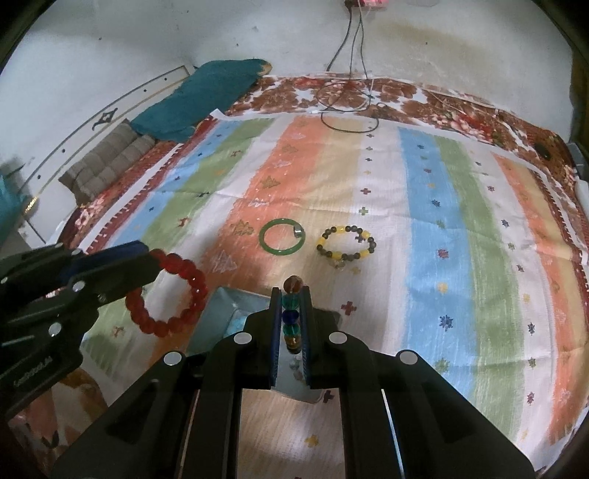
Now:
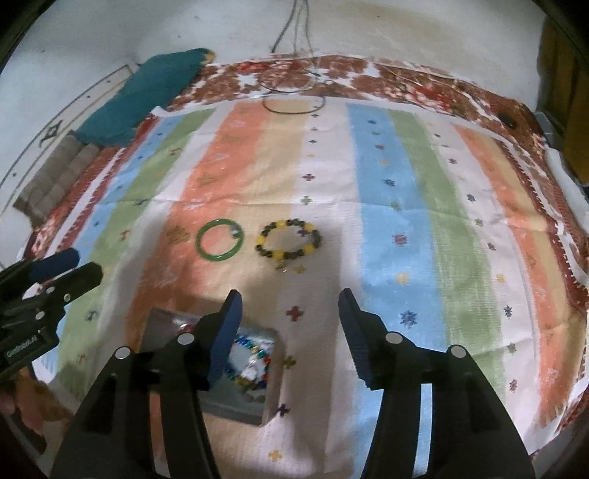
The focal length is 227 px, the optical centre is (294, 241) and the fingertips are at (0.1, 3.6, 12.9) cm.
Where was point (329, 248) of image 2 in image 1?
[382, 255]
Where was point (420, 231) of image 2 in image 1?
[459, 248]
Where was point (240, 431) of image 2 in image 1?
[282, 414]
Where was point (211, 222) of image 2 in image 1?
[275, 221]
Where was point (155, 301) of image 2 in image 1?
[214, 285]
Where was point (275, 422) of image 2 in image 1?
[318, 407]
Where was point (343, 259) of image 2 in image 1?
[394, 265]
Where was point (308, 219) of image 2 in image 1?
[365, 228]
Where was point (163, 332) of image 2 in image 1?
[223, 312]
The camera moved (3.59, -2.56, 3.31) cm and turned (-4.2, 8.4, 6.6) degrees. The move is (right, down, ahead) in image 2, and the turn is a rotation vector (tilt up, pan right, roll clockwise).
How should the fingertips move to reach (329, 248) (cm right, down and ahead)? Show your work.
Same point in image 1: (382, 255)
Lens distortion: small
With the camera's turn undone = (382, 255) rotated by (4.2, -8.4, -6.6) degrees = (346, 230)
Disparity in y = 230 − 248 = -18 px
Pixels from centre = 230 − 241 = -11 px
Depth = (focal length × move down − pixels from centre × move ahead) / disparity = (227 × (-2.56) − (-11) × 3.31) / (-18) = (-581.12 − (-36.41)) / (-18) = -544.71 / (-18) = 30.3 cm
Right of the camera = (x − centre x) × depth / focal length = (329 − 294) × 30.3 / 227 = 4.7 cm
Down from the camera = (y − centre y) × depth / focal length = (248 − 241) × 30.3 / 227 = 0.9 cm
Offset = (right, down, depth) − fingertips = (4.7, 0.9, 30.3) − (0.1, 3.6, 12.9) = (4.6, -2.7, 17.4) cm
If I closed now, would that point be between the fingertips? no
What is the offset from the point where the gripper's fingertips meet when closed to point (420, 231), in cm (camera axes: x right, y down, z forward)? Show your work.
Same point in image 1: (459, 248)
Lens distortion: too large to triangulate
Depth ≈ 30.3 cm
Right of the camera ≈ 18.9 cm
Down from the camera ≈ -1.6 cm
Offset = (right, down, depth) − fingertips = (18.9, -1.6, 30.3) − (0.1, 3.6, 12.9) = (18.8, -5.2, 17.4) cm
If I closed now, would that point be between the fingertips? no
